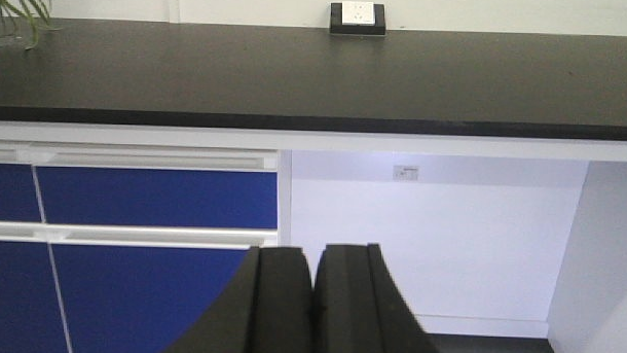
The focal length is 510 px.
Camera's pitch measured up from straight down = 63 deg
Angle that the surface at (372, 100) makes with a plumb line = 90 deg
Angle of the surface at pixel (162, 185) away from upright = 2 deg
